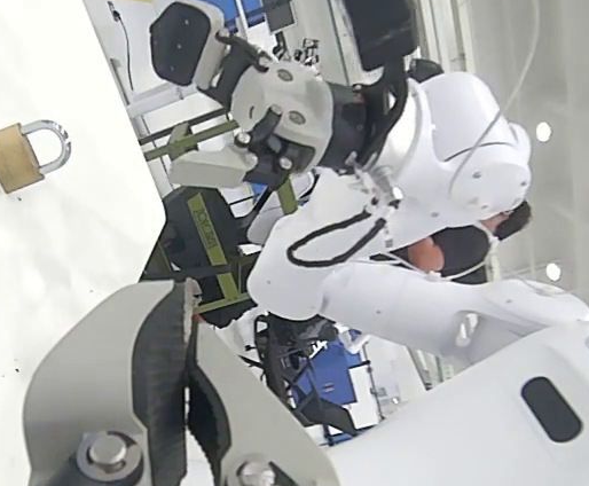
Input: What distance is pixel (x=339, y=158) from the camera at (centimetres)? Just the number.
Output: 40.7
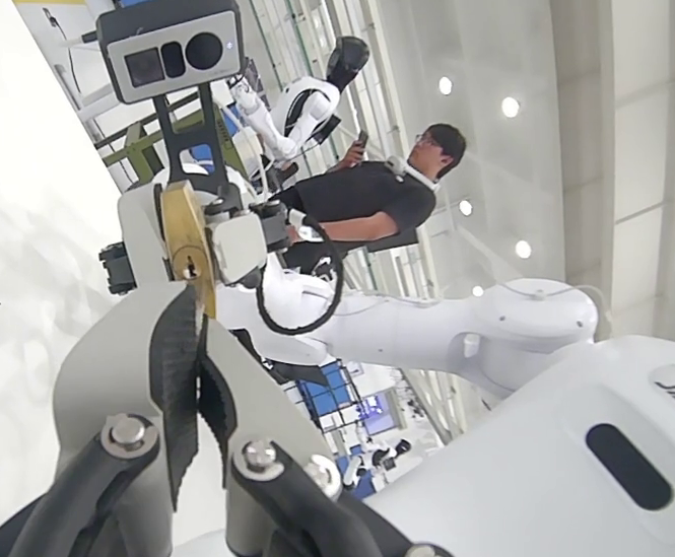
Input: What distance is pixel (x=498, y=515) from the camera at (centimetres)? Just the number.
Output: 37.8
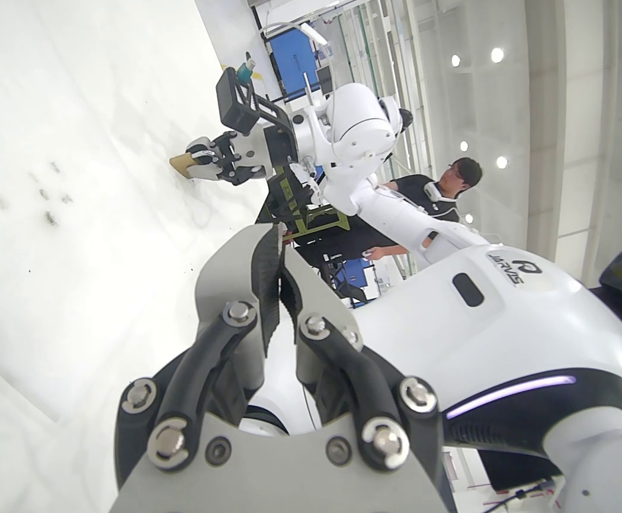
Input: What distance is pixel (x=340, y=355) from the camera at (centimetres)? Just the number.
Output: 8.2
